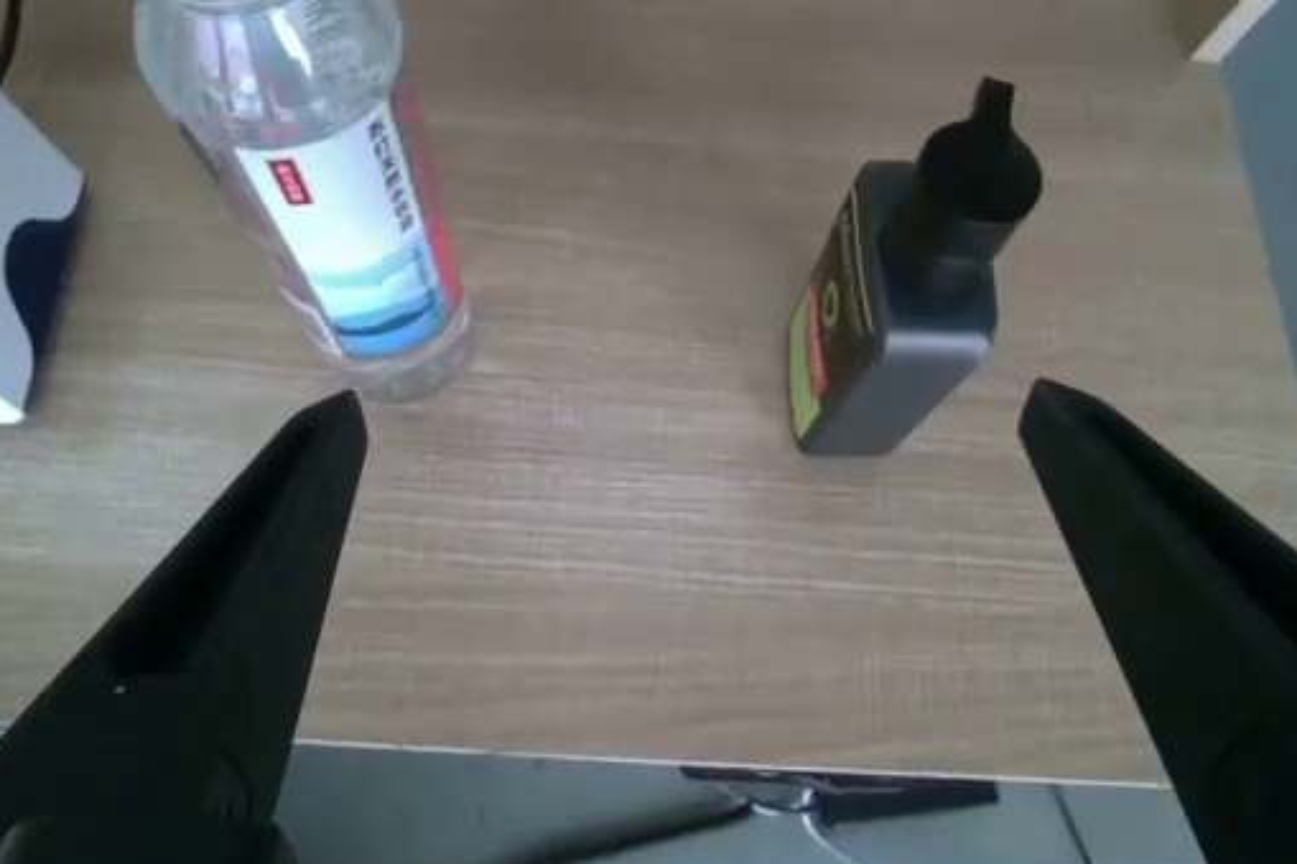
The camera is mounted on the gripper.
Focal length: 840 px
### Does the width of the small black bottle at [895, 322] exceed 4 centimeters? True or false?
True.

